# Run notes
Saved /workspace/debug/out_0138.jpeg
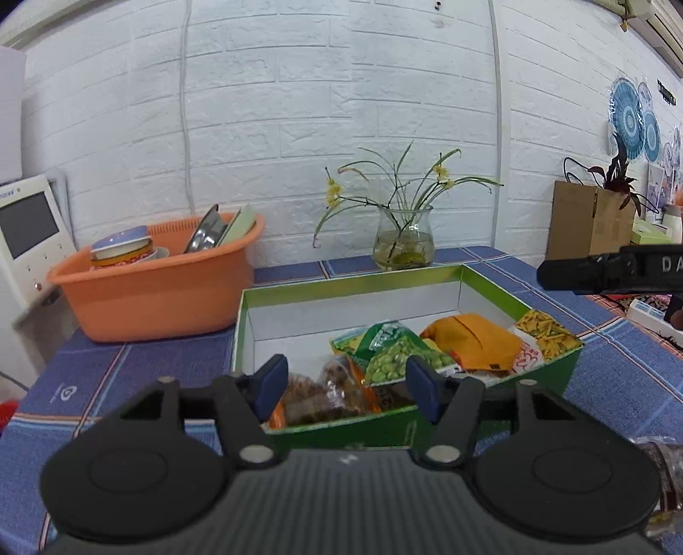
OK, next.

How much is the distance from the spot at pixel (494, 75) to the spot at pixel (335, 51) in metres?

I'd say 0.36 m.

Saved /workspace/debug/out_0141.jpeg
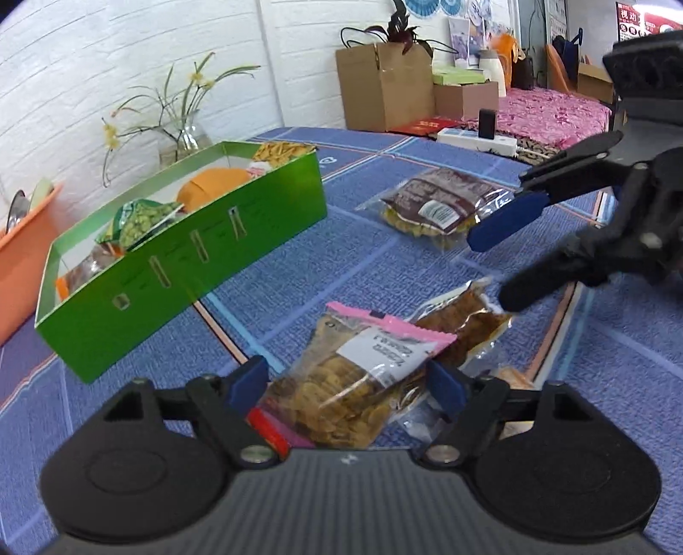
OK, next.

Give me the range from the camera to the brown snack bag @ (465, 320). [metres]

It's roughly 0.16 m from the lens.

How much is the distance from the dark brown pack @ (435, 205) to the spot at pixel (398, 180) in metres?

Around 0.13 m.

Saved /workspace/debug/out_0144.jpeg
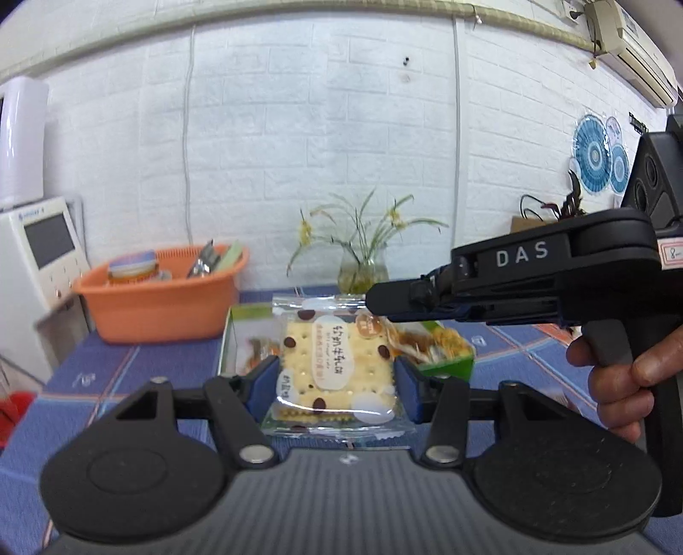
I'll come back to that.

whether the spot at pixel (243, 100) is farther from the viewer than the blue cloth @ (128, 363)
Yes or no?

yes

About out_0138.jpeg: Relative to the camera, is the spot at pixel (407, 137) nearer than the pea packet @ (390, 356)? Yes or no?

no

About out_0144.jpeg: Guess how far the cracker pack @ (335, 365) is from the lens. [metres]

0.15 m from the camera.

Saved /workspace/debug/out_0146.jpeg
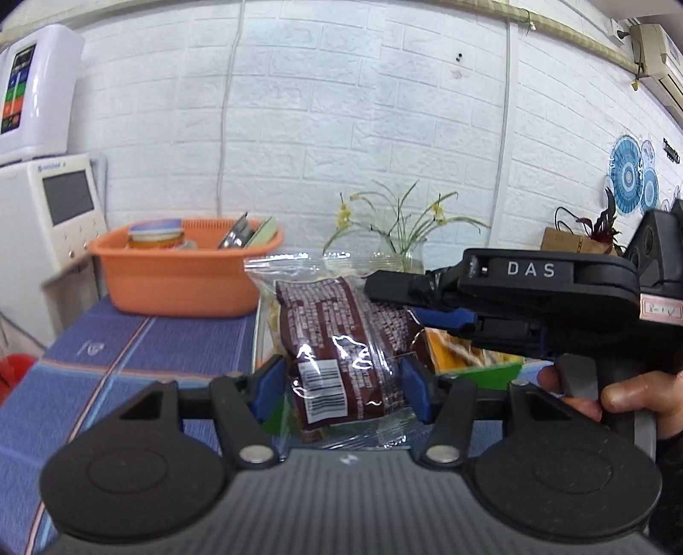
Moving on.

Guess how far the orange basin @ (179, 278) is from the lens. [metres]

Roughly 0.40 m from the viewpoint.

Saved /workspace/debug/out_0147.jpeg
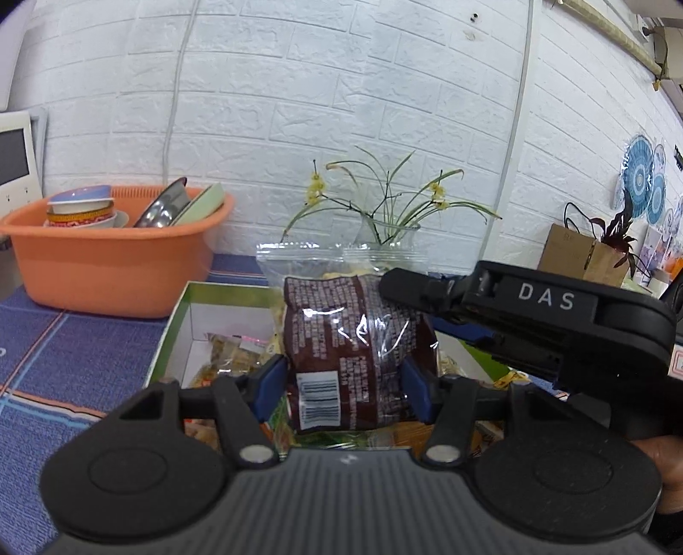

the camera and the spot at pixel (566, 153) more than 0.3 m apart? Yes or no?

yes

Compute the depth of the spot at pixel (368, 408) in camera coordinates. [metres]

Roughly 0.14 m.

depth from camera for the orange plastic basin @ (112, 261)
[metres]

It's about 0.25 m away.

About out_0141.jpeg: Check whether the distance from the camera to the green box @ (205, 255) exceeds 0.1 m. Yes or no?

yes

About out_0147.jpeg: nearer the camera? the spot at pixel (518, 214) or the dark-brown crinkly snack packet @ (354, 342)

The dark-brown crinkly snack packet @ (354, 342) sits closer.

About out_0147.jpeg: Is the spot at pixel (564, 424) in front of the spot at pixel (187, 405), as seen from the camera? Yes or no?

yes

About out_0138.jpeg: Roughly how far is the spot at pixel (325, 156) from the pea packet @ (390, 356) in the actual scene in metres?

About 0.45 m, straight-line.

